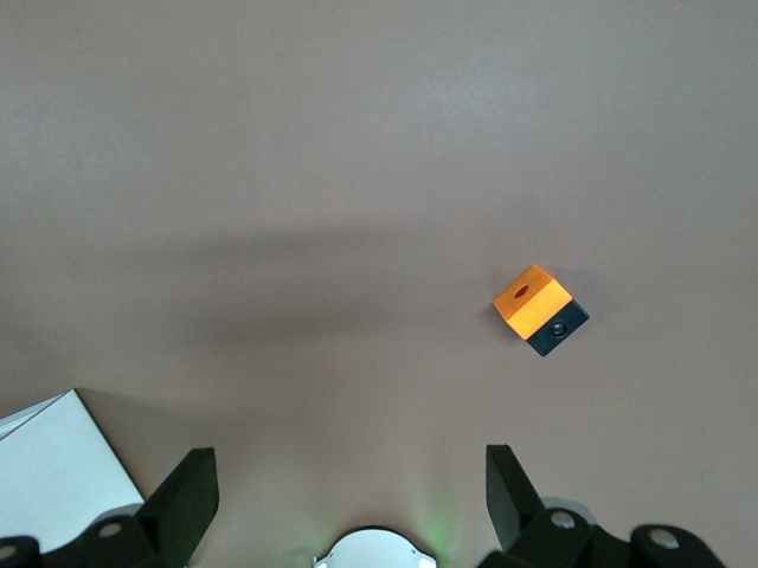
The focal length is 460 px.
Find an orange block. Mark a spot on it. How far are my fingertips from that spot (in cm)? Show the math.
Where the fingertips would meet: pixel (351, 452), depth ≈ 16.4 cm
Orange block: pixel (530, 302), depth ≈ 50.7 cm
Ahead = object depth − fingertip depth = 50.7 − 16.4 = 34.3 cm
Right of the fingertips ≈ 17.5 cm
Down from the fingertips ≈ -4.1 cm
Distance = √(ahead² + right² + down²) = √(34.3² + 17.5² + (-4.1)²) = 38.7 cm
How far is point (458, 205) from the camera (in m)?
0.551
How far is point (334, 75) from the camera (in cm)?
51.6
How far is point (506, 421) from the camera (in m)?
0.630
